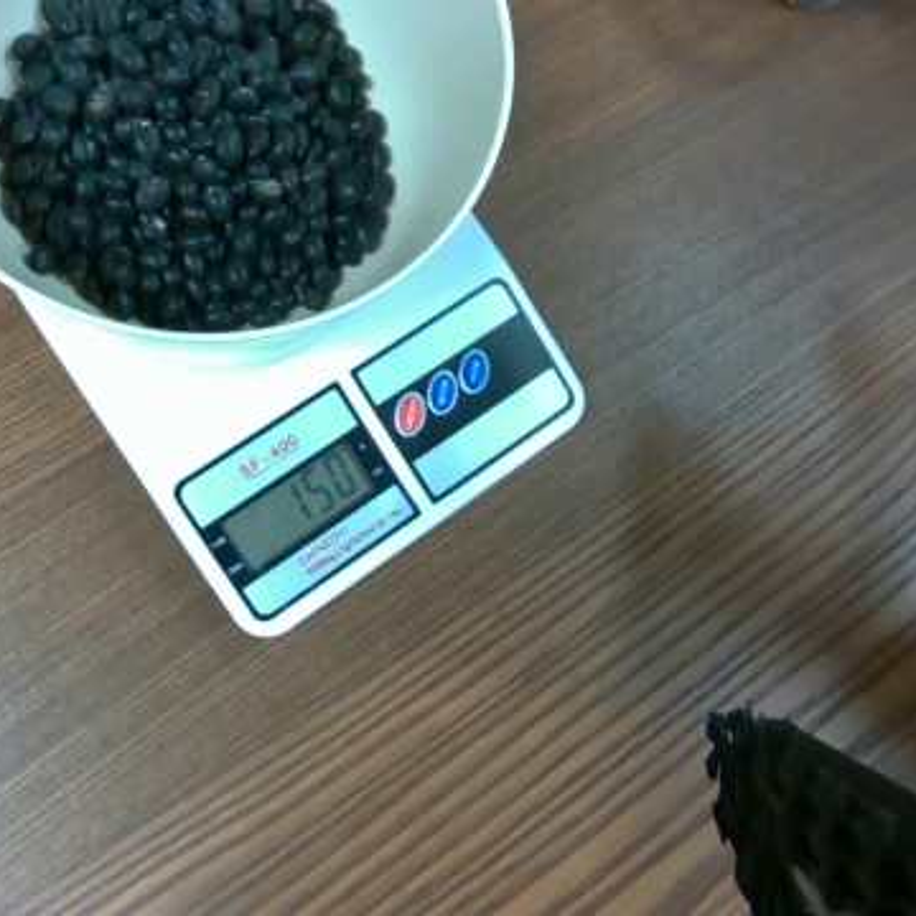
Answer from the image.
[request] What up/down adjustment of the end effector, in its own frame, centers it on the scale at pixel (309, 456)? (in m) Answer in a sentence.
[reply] Go 0.052 m down.
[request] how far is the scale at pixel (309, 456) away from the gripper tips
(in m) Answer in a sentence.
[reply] The scale lies roughly 0.192 m from the fingertips.
